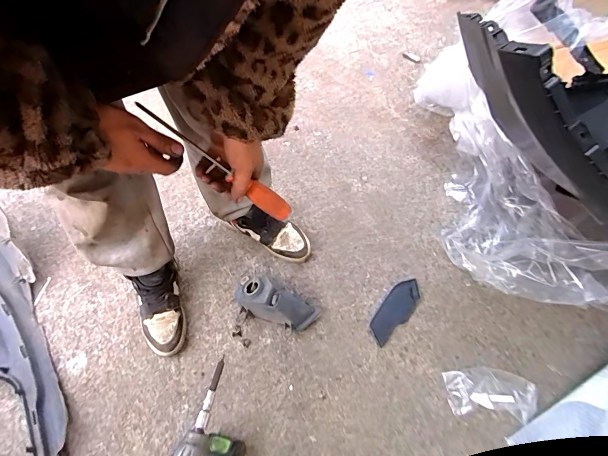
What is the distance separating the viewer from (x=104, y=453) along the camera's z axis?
0.740 metres

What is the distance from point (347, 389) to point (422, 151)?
746 mm

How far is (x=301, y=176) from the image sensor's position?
3.629ft

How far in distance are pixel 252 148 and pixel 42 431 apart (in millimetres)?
752

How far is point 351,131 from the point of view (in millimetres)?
1198

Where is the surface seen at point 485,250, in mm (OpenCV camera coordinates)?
(461, 58, 936)

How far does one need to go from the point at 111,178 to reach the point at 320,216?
56.9 cm

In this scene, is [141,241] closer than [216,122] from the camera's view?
No

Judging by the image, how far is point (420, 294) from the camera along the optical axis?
0.896 m

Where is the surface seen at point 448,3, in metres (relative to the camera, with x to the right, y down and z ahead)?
(0.634, -0.987, 1.604)

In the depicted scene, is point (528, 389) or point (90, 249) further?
point (528, 389)

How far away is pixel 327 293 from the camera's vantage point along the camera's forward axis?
2.948ft

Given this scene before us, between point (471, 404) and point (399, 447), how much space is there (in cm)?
17.4

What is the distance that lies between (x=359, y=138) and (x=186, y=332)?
791mm

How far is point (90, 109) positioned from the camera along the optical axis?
0.356 m

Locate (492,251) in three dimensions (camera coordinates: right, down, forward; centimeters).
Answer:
(47.5, 6.0, 92.9)

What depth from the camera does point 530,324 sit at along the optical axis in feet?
2.807

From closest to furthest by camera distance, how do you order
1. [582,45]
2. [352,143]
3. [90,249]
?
[90,249] → [582,45] → [352,143]

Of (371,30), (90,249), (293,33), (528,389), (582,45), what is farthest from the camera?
(371,30)

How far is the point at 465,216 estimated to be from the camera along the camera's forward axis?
98.5cm

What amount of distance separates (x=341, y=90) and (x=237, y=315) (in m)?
0.878

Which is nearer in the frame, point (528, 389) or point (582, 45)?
point (528, 389)

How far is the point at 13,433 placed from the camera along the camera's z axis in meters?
0.763
